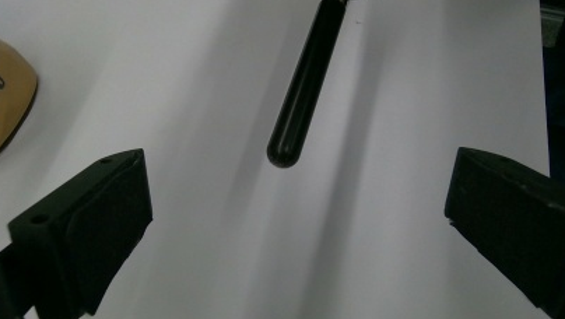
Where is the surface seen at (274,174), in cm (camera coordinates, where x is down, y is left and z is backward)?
(0.8, 0.4, -16.9)

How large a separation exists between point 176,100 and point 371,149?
0.121 m

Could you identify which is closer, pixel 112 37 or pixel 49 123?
pixel 49 123

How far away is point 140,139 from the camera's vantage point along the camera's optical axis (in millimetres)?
177

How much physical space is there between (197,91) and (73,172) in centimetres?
8.6

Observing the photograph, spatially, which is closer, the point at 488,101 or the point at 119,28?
the point at 488,101

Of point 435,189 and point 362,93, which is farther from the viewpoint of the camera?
point 362,93

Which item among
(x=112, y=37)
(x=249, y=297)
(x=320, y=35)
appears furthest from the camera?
(x=112, y=37)

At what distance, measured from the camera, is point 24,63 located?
0.179 meters

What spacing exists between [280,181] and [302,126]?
0.224 ft

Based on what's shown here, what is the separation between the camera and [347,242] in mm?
156

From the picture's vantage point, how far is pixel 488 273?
15.1 centimetres

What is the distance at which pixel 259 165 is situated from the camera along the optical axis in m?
0.171

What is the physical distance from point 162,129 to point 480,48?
0.211 metres

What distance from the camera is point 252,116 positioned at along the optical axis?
0.182 meters

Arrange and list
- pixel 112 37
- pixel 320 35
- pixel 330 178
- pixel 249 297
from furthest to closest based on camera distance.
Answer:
pixel 112 37, pixel 330 178, pixel 249 297, pixel 320 35

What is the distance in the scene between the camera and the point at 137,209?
84mm

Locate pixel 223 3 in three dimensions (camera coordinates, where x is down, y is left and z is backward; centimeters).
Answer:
(-11.2, 4.3, -21.5)

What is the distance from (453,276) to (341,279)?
0.181 ft

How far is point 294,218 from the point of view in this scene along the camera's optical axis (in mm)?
160

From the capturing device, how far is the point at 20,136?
7.01 inches

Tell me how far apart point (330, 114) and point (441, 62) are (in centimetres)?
8.3

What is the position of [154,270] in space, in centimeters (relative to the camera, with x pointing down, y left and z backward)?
(5.6, 6.5, -15.1)
